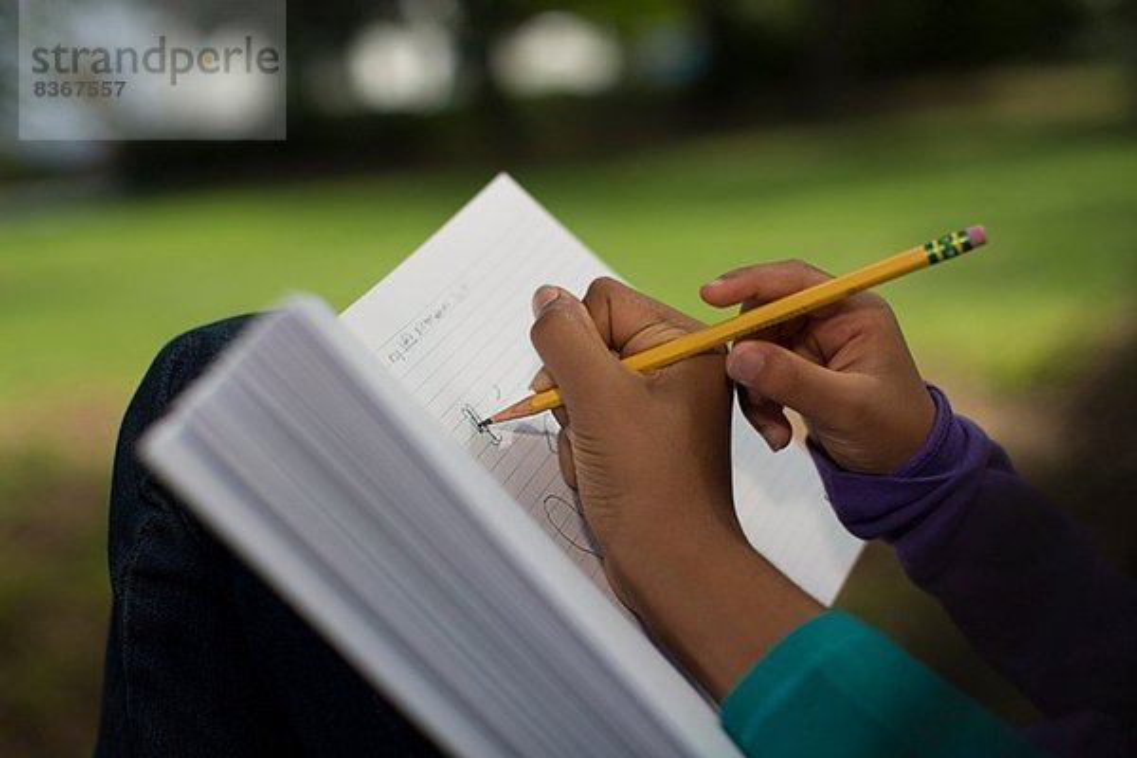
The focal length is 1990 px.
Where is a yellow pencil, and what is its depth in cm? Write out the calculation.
Position in the image: (772, 313)
Edges: (484, 423), (984, 234)
Size in the image = sqrt((984 - 484)^2 + (423 - 234)^2) = 535 px
Real size ≈ 17.0 cm
Distance from the camera = focal length * real size / size in the image = 1990 * 17.0 / 535 = 63.2 cm
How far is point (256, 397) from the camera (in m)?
0.485
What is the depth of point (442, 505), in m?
0.497
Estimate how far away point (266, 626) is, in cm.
65.6
